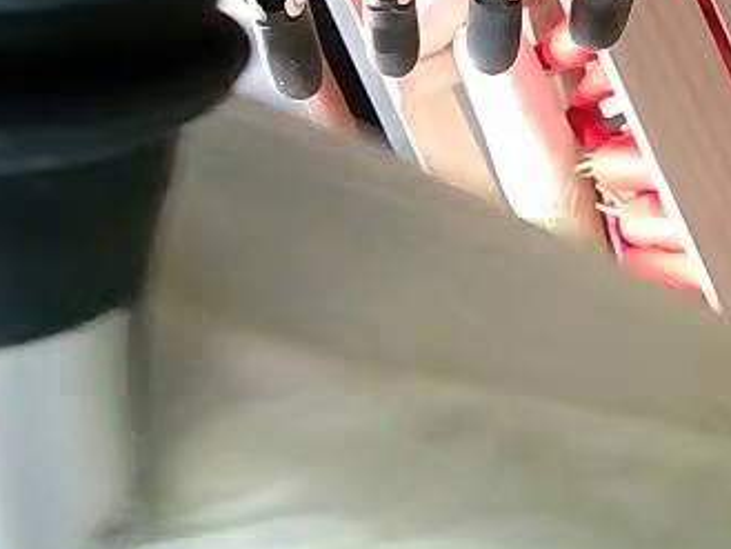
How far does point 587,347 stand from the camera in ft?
0.39

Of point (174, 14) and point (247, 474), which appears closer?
point (174, 14)

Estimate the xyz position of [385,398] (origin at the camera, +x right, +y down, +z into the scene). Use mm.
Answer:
(3, 19, 108)

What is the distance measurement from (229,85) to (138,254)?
2.1 cm

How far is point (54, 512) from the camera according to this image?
85mm

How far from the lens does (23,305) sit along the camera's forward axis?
0.07m

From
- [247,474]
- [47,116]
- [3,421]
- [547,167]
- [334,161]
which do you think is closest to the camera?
[47,116]

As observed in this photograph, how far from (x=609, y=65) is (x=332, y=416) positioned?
13.43 inches

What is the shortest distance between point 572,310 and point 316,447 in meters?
0.05

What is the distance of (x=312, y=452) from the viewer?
0.10m

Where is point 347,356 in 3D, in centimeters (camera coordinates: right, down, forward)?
(-0.2, 1.3, 10.9)

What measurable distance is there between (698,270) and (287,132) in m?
0.33

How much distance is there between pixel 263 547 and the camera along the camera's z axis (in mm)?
101

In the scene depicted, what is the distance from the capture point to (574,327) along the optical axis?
12.0 centimetres

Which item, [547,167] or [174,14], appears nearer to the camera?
[174,14]

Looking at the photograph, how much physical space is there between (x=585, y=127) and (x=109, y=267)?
2.053 feet

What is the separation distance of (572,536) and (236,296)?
2.36 inches

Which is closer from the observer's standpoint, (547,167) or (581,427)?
(581,427)

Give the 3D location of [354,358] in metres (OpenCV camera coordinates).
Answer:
(-0.001, 0.013, 0.109)

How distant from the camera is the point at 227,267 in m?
0.11

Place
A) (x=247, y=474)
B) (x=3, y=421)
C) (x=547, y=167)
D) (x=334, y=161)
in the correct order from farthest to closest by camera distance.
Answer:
1. (x=547, y=167)
2. (x=334, y=161)
3. (x=247, y=474)
4. (x=3, y=421)

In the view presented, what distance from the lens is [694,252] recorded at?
1.247 feet

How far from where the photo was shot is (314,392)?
0.11 m
